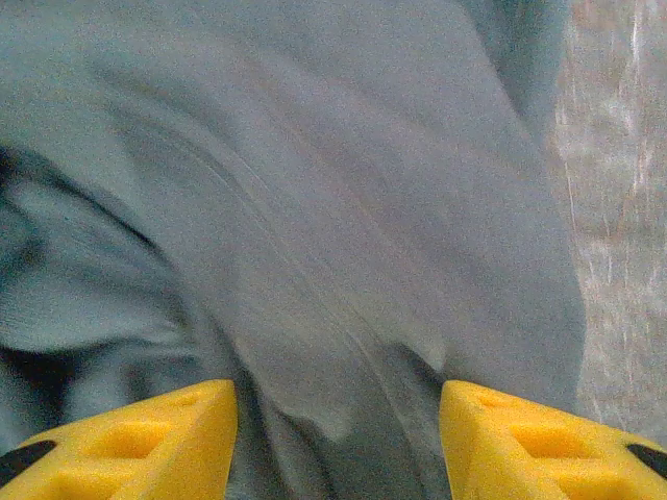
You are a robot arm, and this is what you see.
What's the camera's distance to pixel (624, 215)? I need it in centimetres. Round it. It's roughly 15 cm from the lens.
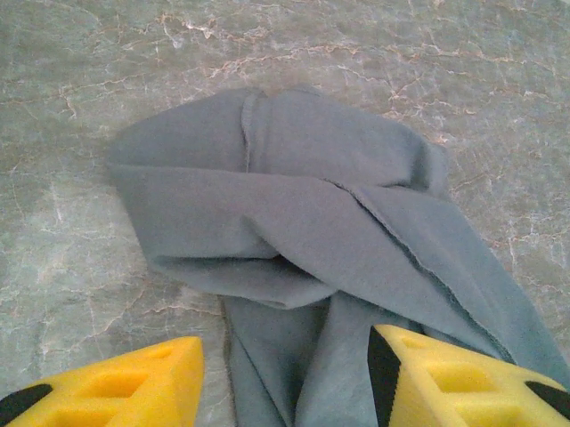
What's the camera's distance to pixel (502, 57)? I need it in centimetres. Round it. It's roughly 37 cm from the lens.
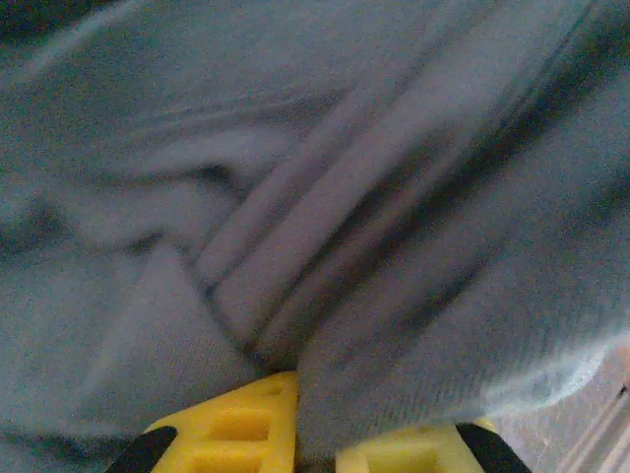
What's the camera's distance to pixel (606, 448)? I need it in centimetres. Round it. It's roughly 43 cm from the lens.
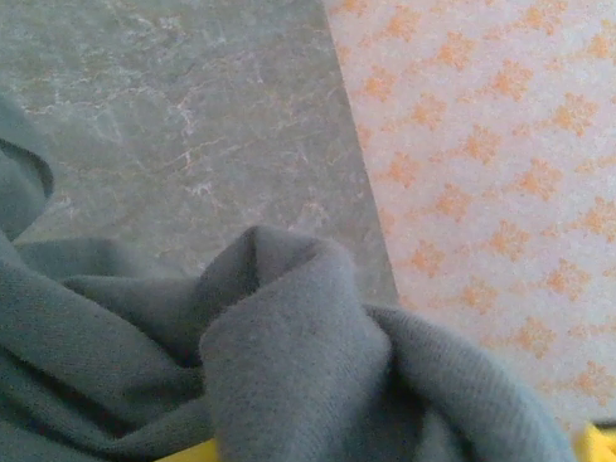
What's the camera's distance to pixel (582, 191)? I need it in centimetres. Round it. It's roughly 64 cm from the lens.
